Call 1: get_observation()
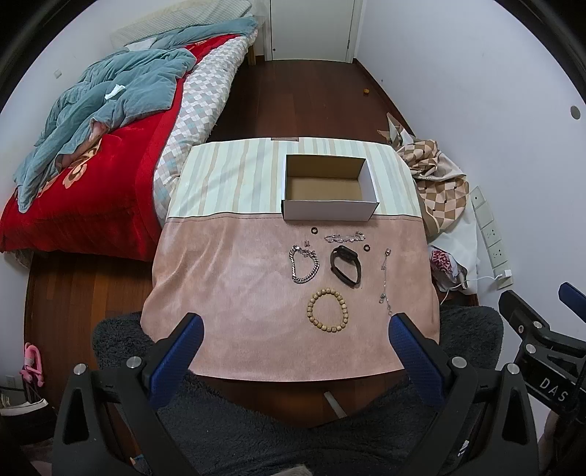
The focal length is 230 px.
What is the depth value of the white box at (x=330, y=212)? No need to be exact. 41 cm.
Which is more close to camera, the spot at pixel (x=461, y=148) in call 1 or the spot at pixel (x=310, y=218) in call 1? The spot at pixel (x=310, y=218) in call 1.
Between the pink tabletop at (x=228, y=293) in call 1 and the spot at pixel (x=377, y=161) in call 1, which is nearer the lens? The pink tabletop at (x=228, y=293) in call 1.
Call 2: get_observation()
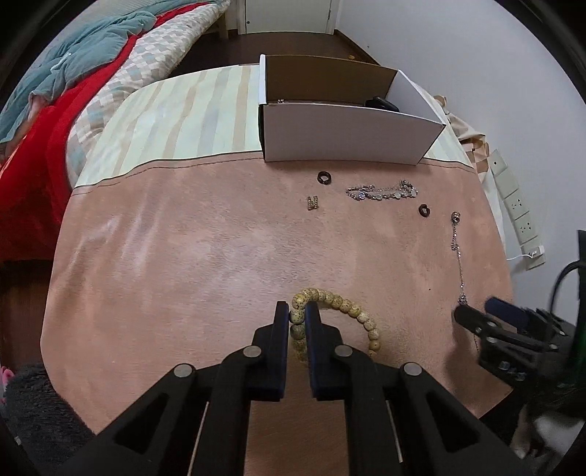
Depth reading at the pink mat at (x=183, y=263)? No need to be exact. 16 cm.
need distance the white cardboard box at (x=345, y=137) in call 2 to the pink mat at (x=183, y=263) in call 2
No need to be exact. 17 cm.
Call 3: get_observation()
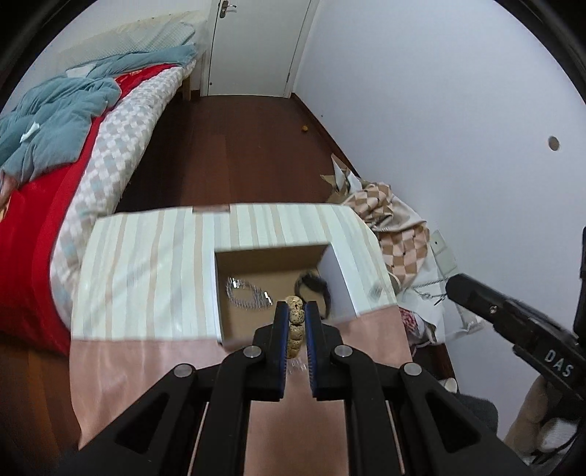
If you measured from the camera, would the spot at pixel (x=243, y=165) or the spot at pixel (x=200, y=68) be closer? The spot at pixel (x=243, y=165).
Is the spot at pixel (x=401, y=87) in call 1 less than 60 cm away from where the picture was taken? No.
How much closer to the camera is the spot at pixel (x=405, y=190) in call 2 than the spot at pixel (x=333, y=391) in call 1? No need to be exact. 45 cm.
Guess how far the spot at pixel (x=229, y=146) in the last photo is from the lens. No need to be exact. 124 cm.
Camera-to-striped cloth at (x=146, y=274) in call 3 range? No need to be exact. 29 cm.
